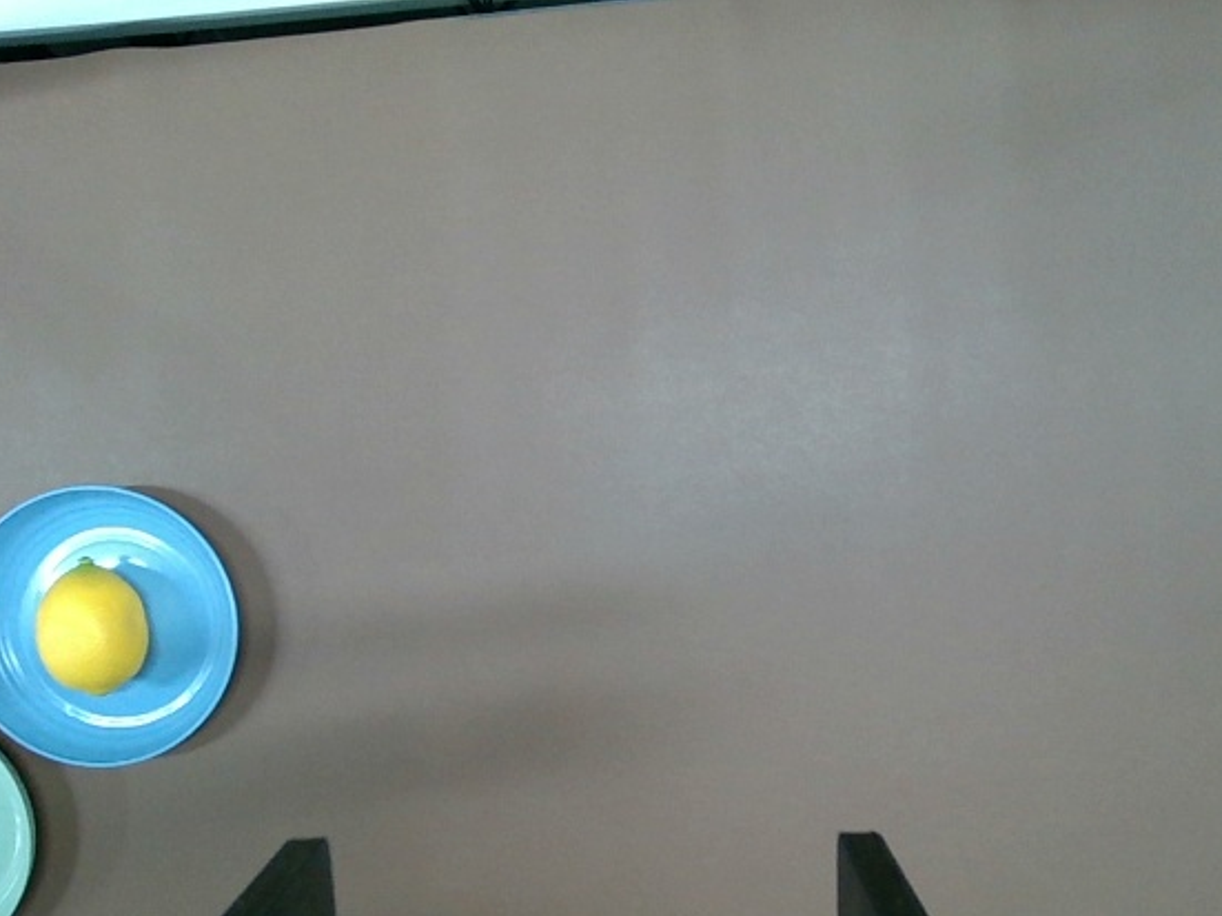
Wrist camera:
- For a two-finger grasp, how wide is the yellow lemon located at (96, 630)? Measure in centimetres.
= 8.0
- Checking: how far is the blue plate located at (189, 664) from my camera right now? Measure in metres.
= 0.613
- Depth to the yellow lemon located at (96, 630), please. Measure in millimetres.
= 558
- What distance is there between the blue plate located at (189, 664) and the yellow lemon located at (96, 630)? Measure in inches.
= 2.8
